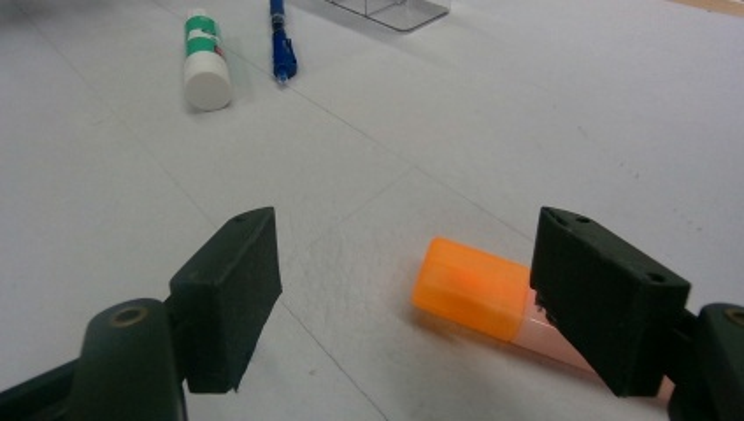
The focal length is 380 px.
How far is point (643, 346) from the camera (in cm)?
6.7
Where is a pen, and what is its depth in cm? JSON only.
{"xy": [285, 62], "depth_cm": 24.8}
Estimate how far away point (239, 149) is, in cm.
20.6
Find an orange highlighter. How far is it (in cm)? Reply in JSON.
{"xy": [474, 290], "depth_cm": 12.8}
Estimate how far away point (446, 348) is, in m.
0.135
